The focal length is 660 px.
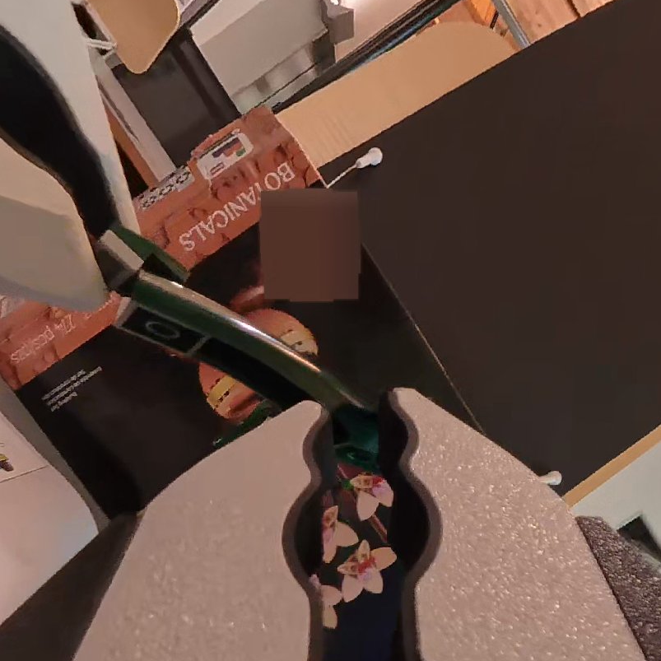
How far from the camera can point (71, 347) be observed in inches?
13.66

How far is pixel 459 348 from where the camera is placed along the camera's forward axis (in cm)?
46.1

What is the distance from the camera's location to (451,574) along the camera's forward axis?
3.11 inches

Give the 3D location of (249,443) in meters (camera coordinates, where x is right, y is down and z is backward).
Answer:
(-0.013, 0.020, -0.109)

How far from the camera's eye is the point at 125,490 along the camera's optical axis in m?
0.343

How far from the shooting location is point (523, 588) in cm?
7.6

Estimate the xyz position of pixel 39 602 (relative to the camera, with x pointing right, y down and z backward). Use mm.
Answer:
(-35, 33, -77)

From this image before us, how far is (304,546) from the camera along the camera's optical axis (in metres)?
0.092

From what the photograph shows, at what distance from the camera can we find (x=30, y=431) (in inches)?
13.14

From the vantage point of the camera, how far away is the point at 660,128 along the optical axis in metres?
0.527

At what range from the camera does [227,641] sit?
70mm
